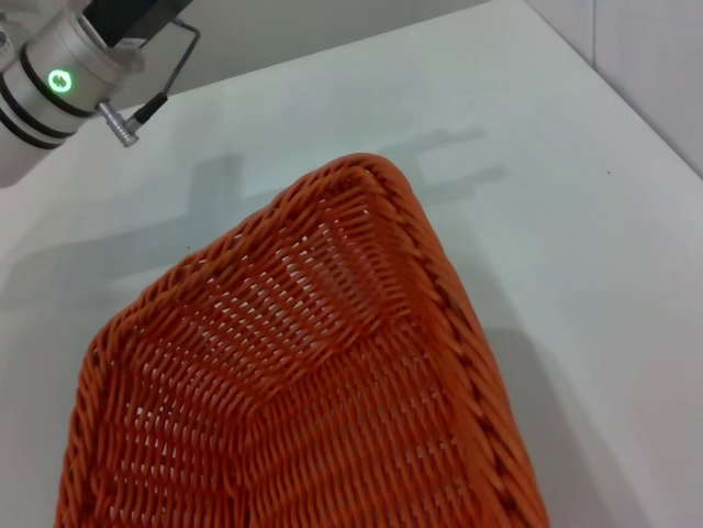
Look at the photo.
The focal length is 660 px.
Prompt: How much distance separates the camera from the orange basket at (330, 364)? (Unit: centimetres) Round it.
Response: Its depth is about 41 centimetres.

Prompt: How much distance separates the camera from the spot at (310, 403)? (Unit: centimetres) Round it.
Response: Its depth is about 40 centimetres.

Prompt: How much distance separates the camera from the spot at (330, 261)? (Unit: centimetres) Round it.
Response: Its depth is about 39 centimetres.

